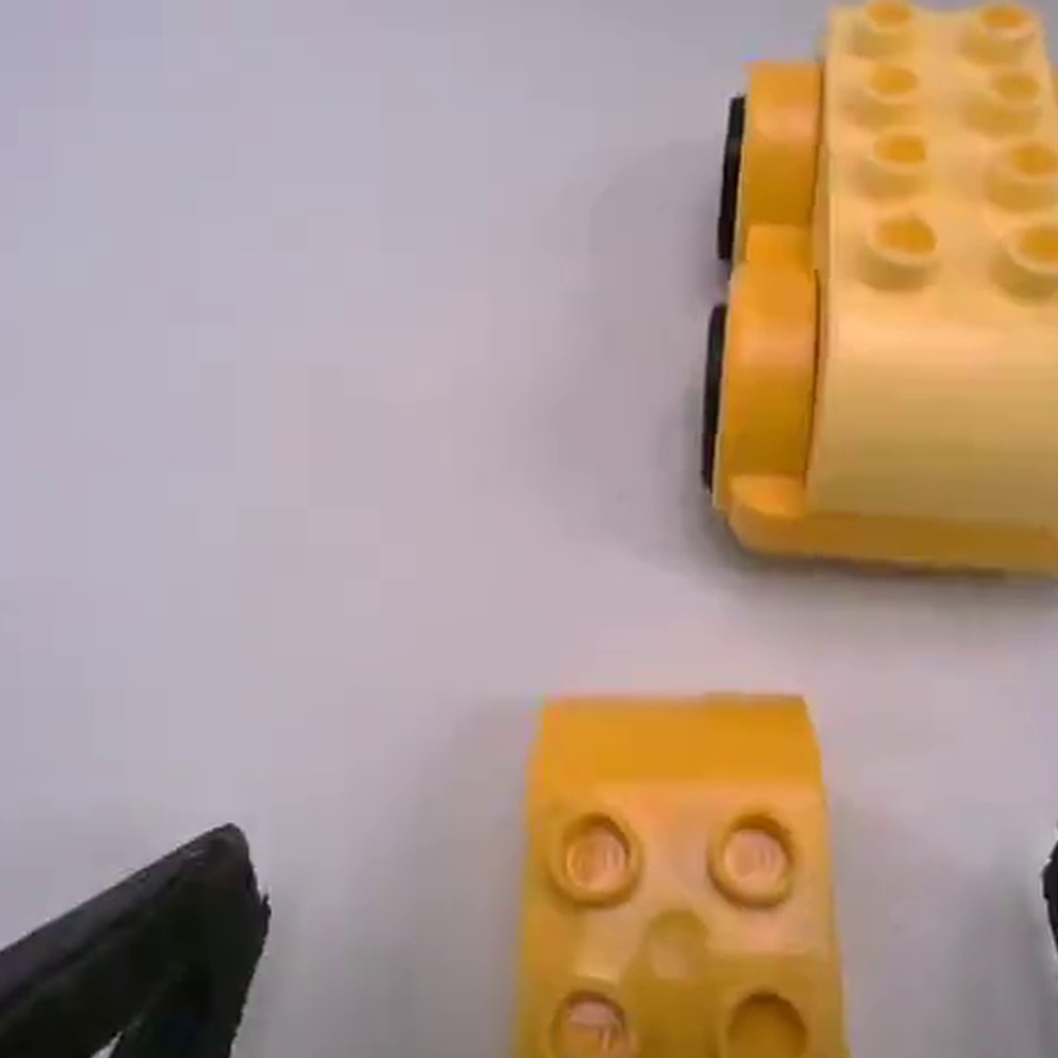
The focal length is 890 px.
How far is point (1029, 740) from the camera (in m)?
0.118
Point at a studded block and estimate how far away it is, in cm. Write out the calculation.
Location: (679, 907)
Edges: (523, 889), (830, 889)
Span in pixels = 830 − 523 = 307 px
True span ≈ 3.1 cm
Depth = focal length × true span / span in pixels = 890 × 3.1 / 307 = 9.0 cm
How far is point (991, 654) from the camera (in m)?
0.125
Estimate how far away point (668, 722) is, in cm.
10.2
